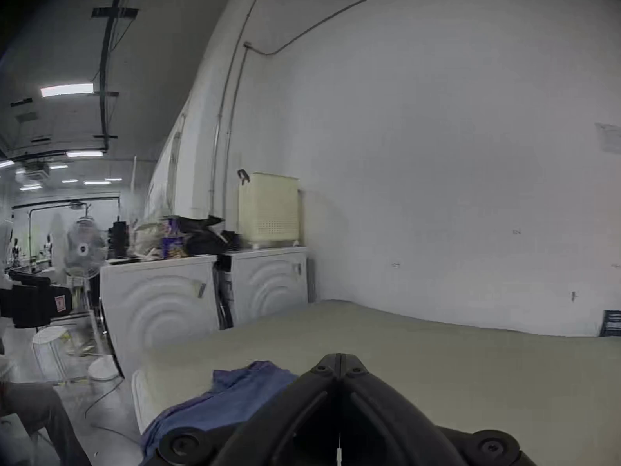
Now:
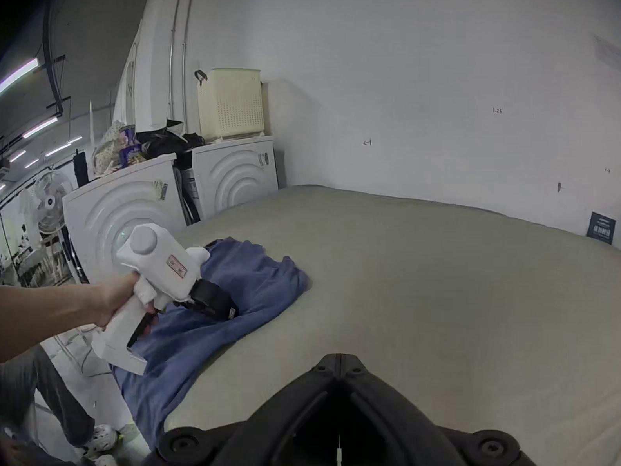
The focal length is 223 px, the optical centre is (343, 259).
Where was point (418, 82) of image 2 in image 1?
[445, 208]
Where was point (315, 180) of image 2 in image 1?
[343, 295]
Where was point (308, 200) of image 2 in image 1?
[339, 322]
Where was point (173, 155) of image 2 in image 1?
[214, 257]
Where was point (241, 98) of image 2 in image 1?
[280, 205]
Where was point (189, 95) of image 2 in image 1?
[230, 184]
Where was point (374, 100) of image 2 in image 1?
[404, 225]
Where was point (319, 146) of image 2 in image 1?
[350, 263]
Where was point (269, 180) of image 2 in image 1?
[301, 291]
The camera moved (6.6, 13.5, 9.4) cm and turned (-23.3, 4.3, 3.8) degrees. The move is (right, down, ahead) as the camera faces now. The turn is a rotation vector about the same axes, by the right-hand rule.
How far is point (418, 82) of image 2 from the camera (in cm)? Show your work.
Match in image 1: (445, 208)
Lens distortion: too large to triangulate
Estimated depth ≈ 78.0 cm
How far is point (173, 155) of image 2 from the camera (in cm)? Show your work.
Match in image 1: (214, 257)
Lens distortion: too large to triangulate
Estimated depth ≈ 73.4 cm
